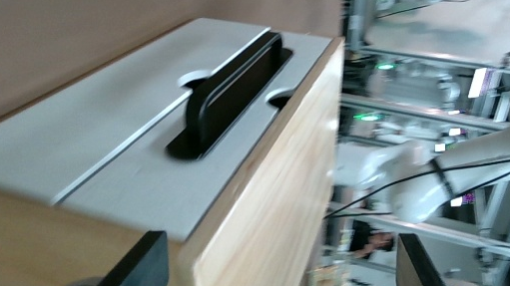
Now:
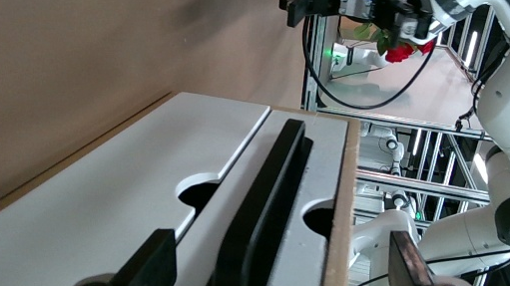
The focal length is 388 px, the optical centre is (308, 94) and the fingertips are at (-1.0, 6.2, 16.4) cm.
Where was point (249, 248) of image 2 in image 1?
[206, 100]
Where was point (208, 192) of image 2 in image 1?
[201, 81]
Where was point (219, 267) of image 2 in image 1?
[187, 112]
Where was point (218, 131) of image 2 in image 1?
[220, 44]
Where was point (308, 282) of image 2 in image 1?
[254, 133]
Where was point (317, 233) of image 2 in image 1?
[274, 109]
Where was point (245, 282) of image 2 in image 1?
[203, 122]
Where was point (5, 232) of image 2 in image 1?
[70, 99]
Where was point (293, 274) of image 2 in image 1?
[246, 128]
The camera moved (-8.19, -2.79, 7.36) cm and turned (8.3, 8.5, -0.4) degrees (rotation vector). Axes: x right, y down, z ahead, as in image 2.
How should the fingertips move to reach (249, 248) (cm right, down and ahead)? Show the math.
Same point in image 1: (206, 100)
Lens distortion: small
With the camera's turn undone = (206, 100) rotated by (-8.3, -8.5, 0.4) degrees = (139, 158)
Shift in x = 139 - 249 = -110 px
Pixels from centre = 139 - 308 = -169 px
Depth = (focal length × move right - pixels from centre × move ahead) / shift = (388 × (-8.19) - (-169) × 7.36) / (-110) = (-3177.72 - (-1243.84)) / (-110) = -1933.88 / (-110) = 17.6 cm
Right of the camera = (x - centre x) × depth / focal length = (249 - 308) × 17.6 / 388 = -2.7 cm
Down from the camera = (y - centre y) × depth / focal length = (248 - 94) × 17.6 / 388 = 7.0 cm
From the fingertips = (right, down, depth) - fingertips = (-2.7, 7.0, 17.6) - (-1.0, 6.2, 16.4) = (-1.7, 0.8, 1.2) cm
Would closing now pinch that exact spot? maybe
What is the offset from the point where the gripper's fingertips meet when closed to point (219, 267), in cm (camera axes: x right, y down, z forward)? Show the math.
Same point in image 1: (187, 112)
Lens distortion: small
With the camera's turn undone = (187, 112) rotated by (-8.3, -8.5, 0.4) degrees = (117, 171)
Shift in x = 117 - 219 = -102 px
Pixels from centre = 117 - 308 = -191 px
Depth = (focal length × move right - pixels from centre × move ahead) / shift = (388 × (-8.19) - (-191) × 7.36) / (-102) = (-3177.72 - (-1405.76)) / (-102) = -1771.96 / (-102) = 17.4 cm
Right of the camera = (x - centre x) × depth / focal length = (219 - 308) × 17.4 / 388 = -4.0 cm
Down from the camera = (y - centre y) × depth / focal length = (267 - 94) × 17.4 / 388 = 7.8 cm
From the fingertips = (right, down, depth) - fingertips = (-4.0, 7.8, 17.4) - (-1.0, 6.2, 16.4) = (-3.0, 1.6, 1.0) cm
Would closing now pinch that exact spot? maybe
